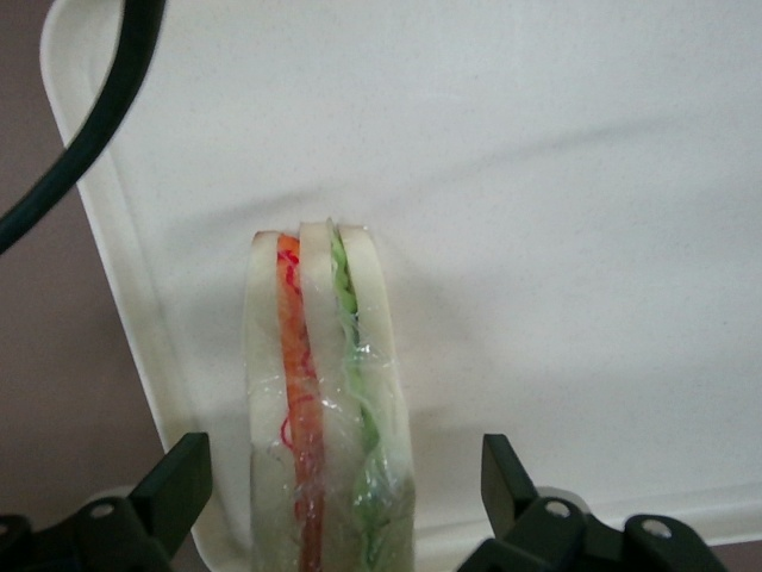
What is the depth value of the sandwich @ x=328, y=405?
Approximately 5.4 inches.
I'm trying to aim at the sandwich @ x=328, y=405 — tell me the sideways and up/down shift.
Left by 0.2 inches, up by 0.9 inches.
